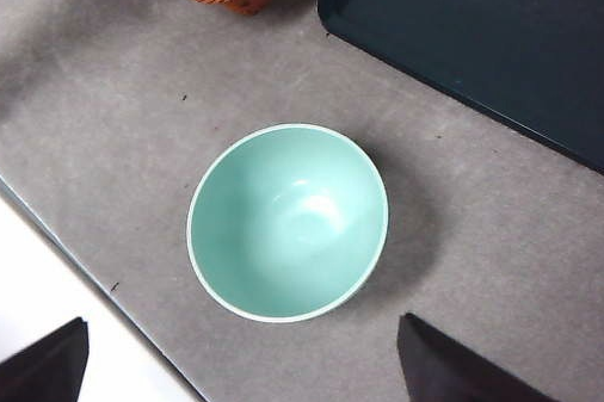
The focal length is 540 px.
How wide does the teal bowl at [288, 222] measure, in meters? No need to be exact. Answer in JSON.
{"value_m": 0.12}
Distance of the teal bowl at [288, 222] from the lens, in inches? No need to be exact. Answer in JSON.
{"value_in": 14}
